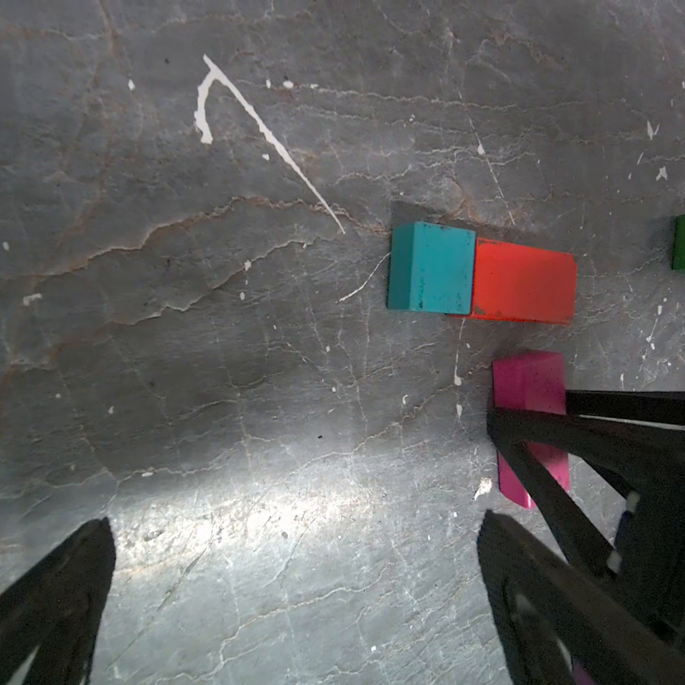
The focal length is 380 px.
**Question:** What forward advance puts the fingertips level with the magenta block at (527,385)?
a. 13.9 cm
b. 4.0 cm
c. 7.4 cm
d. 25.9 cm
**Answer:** c

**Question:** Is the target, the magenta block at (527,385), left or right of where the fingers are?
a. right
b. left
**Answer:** a

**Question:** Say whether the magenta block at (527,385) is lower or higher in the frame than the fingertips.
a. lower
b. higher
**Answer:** b

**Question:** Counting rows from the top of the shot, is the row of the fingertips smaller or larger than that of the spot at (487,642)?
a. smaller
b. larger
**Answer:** a

